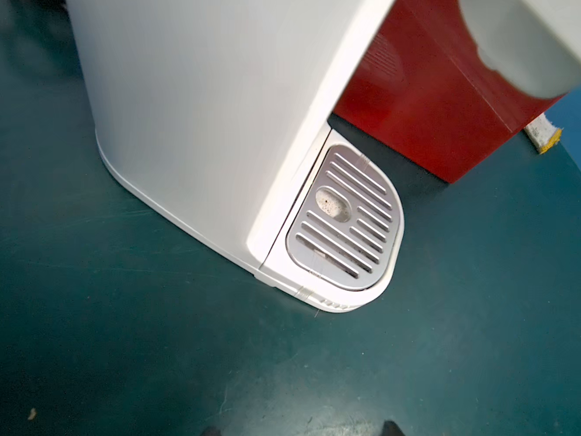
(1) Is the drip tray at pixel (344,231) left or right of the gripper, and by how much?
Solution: 2.7 centimeters to the right
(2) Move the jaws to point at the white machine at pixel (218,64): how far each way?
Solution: 2.4 centimeters to the left, 9.4 centimeters up
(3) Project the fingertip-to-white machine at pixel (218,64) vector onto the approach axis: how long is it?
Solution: 3.6 centimeters
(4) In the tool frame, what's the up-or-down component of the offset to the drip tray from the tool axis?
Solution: 1.3 centimeters up
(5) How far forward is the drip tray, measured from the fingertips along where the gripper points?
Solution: 10.5 centimeters
